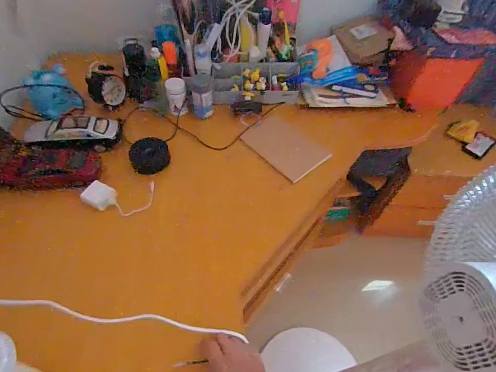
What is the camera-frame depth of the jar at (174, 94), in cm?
78.0
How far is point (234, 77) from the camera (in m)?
0.786
